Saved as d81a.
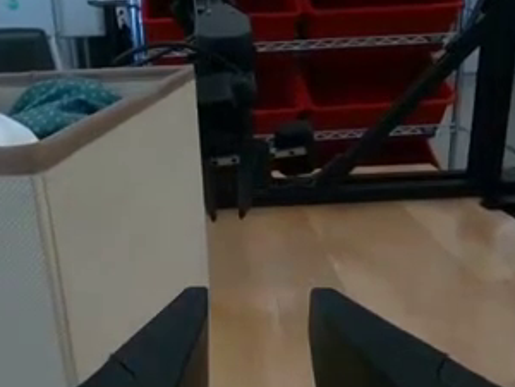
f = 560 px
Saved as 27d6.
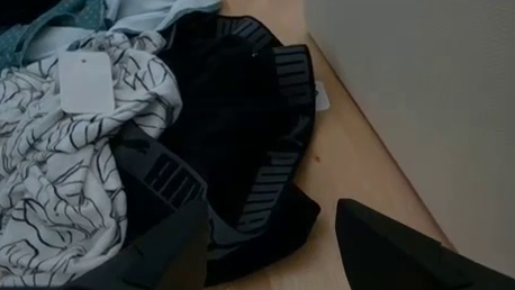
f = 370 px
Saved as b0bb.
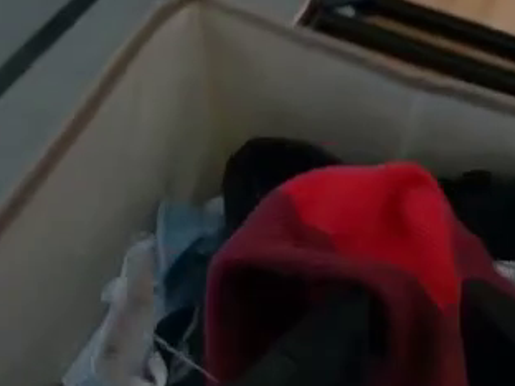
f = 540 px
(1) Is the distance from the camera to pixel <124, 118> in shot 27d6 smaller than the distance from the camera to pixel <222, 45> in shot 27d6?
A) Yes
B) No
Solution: A)
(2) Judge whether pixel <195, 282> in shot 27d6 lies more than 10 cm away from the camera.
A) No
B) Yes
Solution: A)
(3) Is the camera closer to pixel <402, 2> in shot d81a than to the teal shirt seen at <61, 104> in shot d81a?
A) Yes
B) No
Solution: B)
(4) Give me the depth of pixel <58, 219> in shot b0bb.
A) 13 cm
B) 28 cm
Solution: B)
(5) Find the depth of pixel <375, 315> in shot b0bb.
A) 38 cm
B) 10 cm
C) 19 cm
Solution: B)
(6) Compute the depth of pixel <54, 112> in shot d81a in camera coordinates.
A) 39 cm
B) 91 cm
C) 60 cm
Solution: A)
